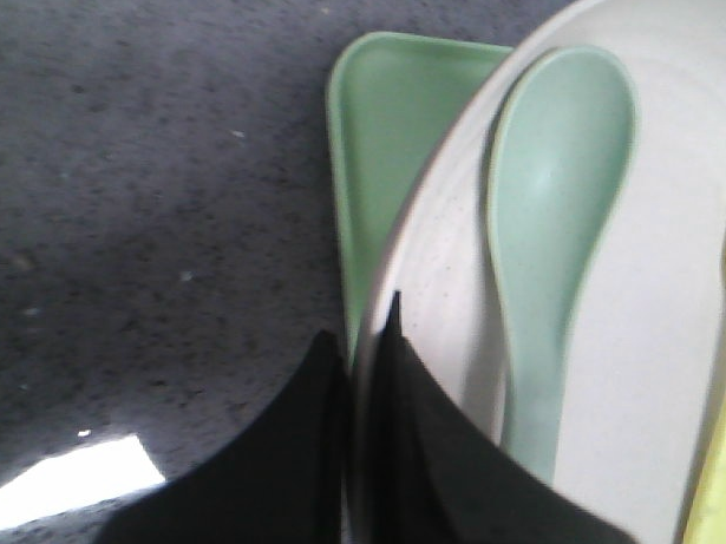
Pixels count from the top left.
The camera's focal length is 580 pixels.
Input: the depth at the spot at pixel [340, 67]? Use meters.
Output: ~0.25 meters
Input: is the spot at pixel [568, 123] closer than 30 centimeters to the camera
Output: yes
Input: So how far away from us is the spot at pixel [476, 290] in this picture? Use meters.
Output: ~0.16 meters
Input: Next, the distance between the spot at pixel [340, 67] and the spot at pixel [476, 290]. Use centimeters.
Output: ~14 centimeters
